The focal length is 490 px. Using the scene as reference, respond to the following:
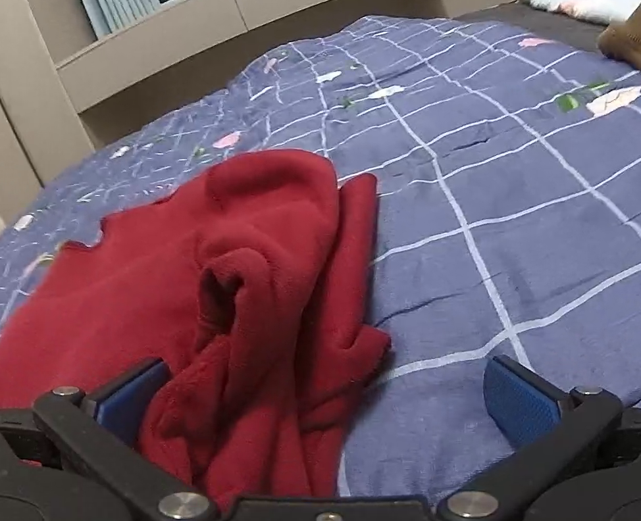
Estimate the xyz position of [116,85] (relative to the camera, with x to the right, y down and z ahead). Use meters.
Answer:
(-0.729, -0.616, 1.566)

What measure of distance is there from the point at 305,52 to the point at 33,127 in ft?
4.01

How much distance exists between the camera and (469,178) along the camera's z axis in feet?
0.85

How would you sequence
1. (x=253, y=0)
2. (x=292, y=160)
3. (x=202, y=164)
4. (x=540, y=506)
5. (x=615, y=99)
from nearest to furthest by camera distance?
(x=540, y=506) → (x=292, y=160) → (x=615, y=99) → (x=202, y=164) → (x=253, y=0)

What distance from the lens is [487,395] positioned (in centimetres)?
13.4

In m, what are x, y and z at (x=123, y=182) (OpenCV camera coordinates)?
(-0.295, -0.115, 0.688)

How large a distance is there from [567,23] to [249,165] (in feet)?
2.37

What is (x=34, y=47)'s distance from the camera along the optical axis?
57.00 inches

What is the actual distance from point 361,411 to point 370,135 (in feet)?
0.91

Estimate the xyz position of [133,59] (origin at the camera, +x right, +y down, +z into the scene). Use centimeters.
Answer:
(-66.0, -69.8, 153.1)

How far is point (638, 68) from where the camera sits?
0.31 metres

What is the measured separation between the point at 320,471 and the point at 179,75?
1791 millimetres

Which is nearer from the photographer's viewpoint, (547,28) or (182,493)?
(182,493)

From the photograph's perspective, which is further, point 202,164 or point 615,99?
point 202,164

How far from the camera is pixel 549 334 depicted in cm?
14.7

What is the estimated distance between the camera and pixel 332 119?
47.3 cm

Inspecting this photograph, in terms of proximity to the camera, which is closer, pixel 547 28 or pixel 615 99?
pixel 615 99

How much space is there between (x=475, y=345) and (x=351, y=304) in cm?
4.5

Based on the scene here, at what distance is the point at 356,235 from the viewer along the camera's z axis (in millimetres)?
205

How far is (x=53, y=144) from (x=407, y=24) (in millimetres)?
1394

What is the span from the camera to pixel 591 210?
0.630ft

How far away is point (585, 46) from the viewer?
54.3cm

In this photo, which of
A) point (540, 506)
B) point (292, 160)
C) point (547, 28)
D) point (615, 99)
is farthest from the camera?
point (547, 28)
